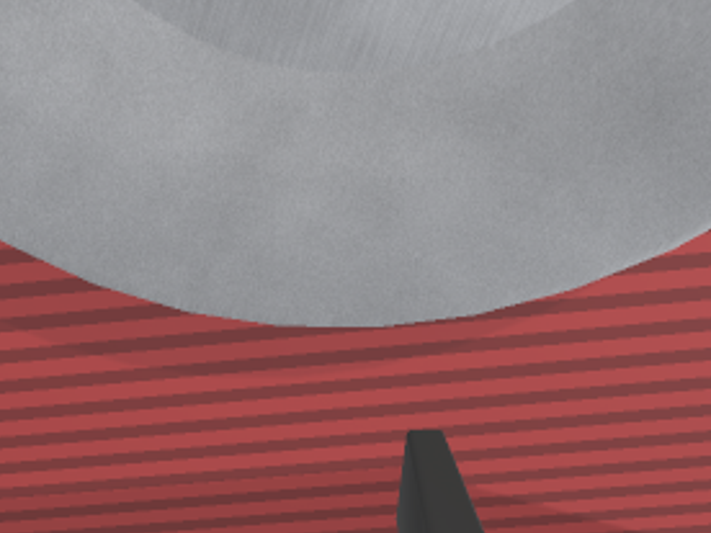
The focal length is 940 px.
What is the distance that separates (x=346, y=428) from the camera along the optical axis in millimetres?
273

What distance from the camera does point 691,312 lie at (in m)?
0.26

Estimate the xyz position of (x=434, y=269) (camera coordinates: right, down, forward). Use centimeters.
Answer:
(1.7, 0.1, 21.7)

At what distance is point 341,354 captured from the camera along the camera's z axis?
25.6 cm

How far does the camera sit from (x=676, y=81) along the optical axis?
0.21 metres

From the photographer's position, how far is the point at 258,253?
0.691 ft

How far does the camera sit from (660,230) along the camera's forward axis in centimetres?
21.6

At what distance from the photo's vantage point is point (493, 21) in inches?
8.00

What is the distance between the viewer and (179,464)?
0.27 m

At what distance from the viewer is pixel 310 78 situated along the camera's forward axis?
204 millimetres
